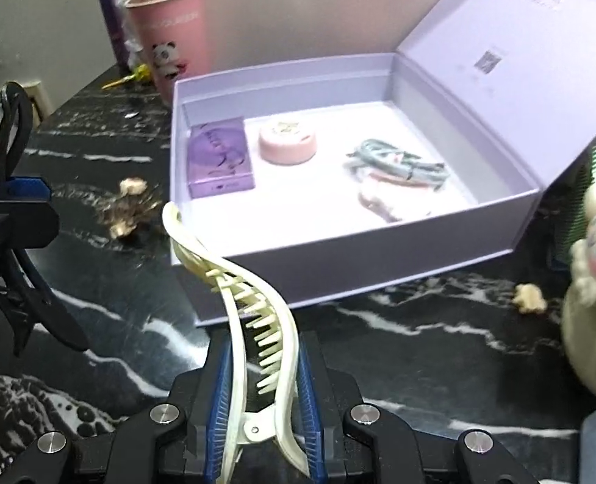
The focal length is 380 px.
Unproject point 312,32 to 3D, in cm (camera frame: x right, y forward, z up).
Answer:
(1.9, 35.2, 22.0)

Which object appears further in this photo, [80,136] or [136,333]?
[80,136]

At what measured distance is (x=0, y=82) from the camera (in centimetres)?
81.1

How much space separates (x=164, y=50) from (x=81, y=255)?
0.223 metres

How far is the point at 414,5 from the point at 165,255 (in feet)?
1.085

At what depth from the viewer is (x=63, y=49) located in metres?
0.696

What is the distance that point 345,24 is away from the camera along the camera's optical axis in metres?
0.339

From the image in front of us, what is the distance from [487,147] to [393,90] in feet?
0.505

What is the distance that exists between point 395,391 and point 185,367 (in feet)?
0.384

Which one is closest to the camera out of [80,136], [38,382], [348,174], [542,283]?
[38,382]

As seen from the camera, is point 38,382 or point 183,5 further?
point 183,5

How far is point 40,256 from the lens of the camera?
10.00 inches

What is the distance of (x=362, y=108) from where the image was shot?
0.370 metres

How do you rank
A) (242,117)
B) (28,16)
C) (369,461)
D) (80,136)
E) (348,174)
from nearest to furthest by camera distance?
(369,461) < (348,174) < (242,117) < (80,136) < (28,16)

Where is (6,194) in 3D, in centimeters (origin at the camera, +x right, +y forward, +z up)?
(-11.2, 11.3, 1.9)

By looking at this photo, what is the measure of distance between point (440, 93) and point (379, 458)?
0.295 meters

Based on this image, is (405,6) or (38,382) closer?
(38,382)

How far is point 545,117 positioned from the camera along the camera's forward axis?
0.667 feet

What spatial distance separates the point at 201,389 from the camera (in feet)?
0.280

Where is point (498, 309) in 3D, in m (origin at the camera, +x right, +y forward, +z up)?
(0.130, 0.216, -0.043)

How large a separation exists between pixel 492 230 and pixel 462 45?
0.563 feet

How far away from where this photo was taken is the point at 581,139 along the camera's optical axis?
180mm

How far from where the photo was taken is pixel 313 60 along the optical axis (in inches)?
13.09
